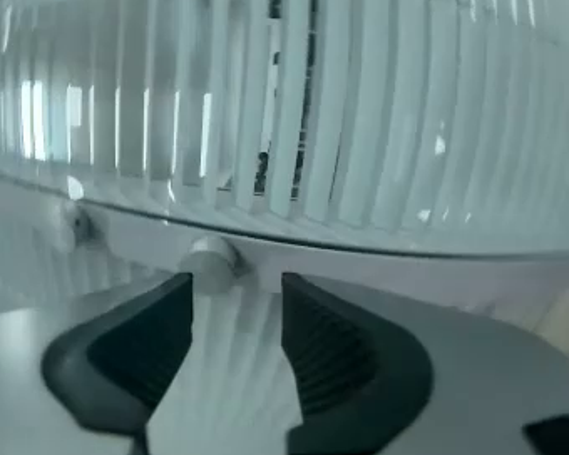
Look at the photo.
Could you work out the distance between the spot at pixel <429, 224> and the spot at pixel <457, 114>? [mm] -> About 62 millimetres.
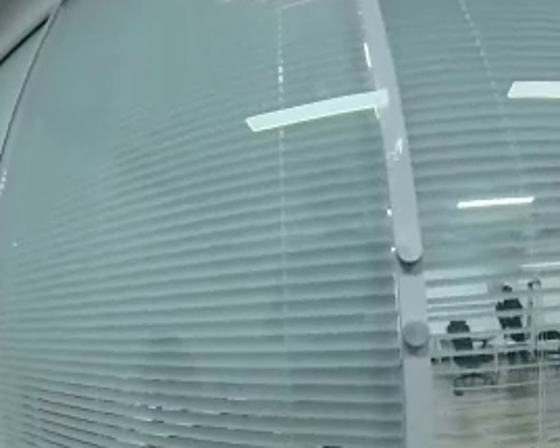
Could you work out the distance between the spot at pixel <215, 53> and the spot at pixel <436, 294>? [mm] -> About 660 millimetres.
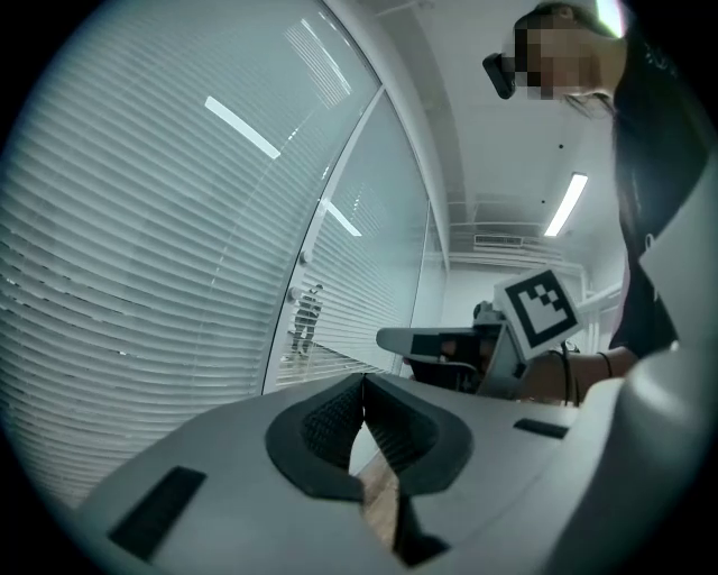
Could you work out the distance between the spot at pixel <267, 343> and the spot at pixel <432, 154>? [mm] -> About 2873 millimetres.
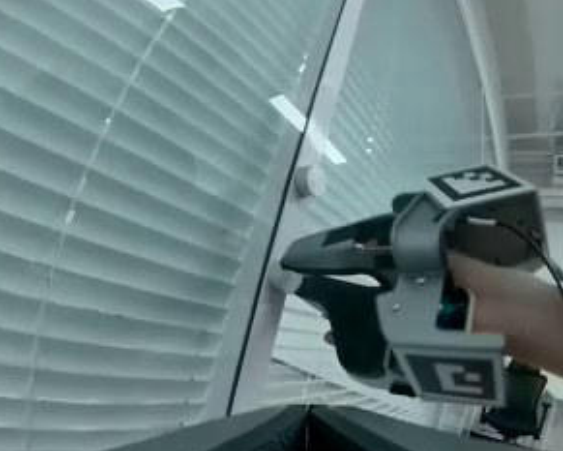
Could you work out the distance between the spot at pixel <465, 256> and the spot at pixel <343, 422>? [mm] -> About 149 millimetres.
